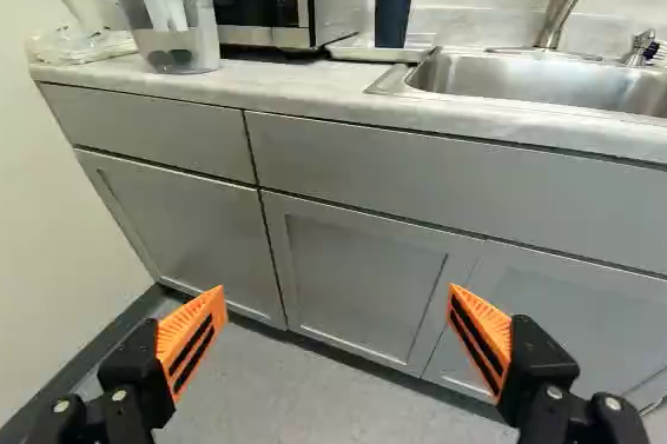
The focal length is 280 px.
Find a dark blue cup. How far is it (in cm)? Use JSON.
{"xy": [394, 4], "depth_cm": 60.9}
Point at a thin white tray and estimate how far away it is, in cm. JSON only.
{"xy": [372, 52], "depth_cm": 60.5}
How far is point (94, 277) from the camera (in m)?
0.932
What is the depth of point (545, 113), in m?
0.356
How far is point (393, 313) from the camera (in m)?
0.716
